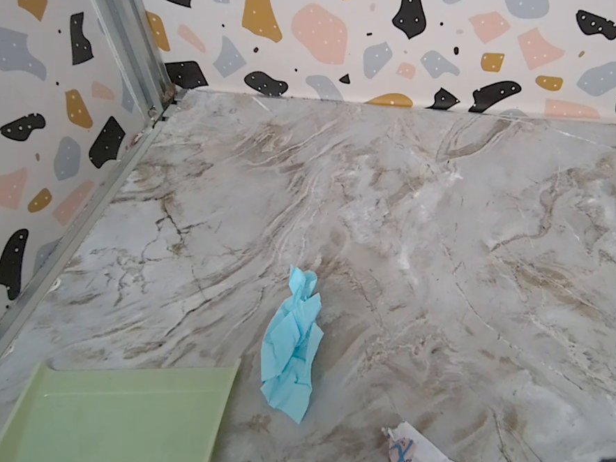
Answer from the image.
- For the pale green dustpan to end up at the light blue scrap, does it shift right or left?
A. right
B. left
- A.
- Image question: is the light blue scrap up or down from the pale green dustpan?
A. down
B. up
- B.
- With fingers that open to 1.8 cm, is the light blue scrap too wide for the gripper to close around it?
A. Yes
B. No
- A.
